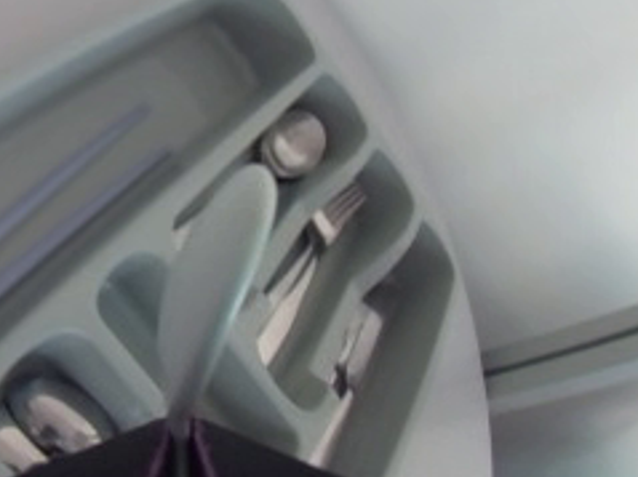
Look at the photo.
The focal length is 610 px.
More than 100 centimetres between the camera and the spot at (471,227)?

No

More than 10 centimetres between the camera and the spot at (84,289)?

Yes

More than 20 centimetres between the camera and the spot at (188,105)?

Yes

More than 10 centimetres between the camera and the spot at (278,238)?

Yes

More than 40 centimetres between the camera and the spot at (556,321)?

Yes

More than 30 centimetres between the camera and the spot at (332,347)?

Yes

